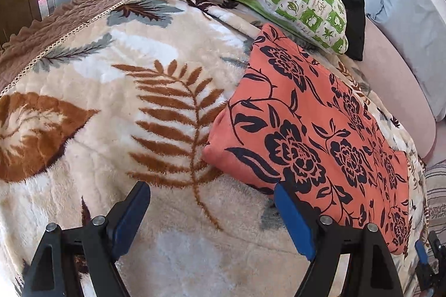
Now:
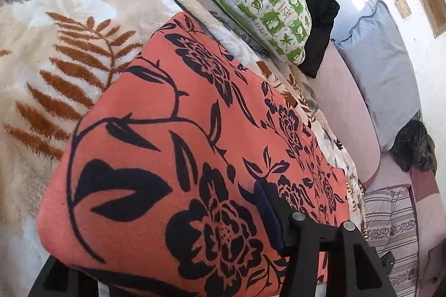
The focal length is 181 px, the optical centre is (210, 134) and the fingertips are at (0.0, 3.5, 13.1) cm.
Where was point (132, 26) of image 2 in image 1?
[196, 61]
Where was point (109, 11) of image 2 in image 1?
[169, 51]
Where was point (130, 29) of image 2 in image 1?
[196, 65]
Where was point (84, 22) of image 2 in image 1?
[153, 67]
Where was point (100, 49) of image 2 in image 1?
[180, 92]
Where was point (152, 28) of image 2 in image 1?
[213, 58]
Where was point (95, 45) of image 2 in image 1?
[174, 88]
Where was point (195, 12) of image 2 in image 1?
[243, 29]
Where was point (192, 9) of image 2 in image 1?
[239, 27]
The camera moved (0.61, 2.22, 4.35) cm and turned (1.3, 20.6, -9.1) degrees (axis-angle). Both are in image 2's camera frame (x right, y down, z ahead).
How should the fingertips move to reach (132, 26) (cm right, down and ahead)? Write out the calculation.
Same point in image 1: (196, 61)
Lens distortion: too large to triangulate
Depth by eye: about 16.0 cm
Right of the camera: about -8.6 cm
Down from the camera: about -11.9 cm
From the fingertips = (right, down, depth) - fingertips = (-8.6, -11.9, 16.0) - (0.0, 3.5, 13.1) = (-8.6, -15.4, 2.9) cm
Between the fingers? no
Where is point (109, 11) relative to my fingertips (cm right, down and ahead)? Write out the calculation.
Same point in image 1: (169, 51)
Lens distortion: too large to triangulate
Depth by eye: about 14.6 cm
Right of the camera: about -11.5 cm
Down from the camera: about -13.9 cm
From the fingertips = (right, down, depth) - fingertips = (-11.5, -13.9, 14.6) - (0.0, 3.5, 13.1) = (-11.5, -17.4, 1.5) cm
Between the fingers? no
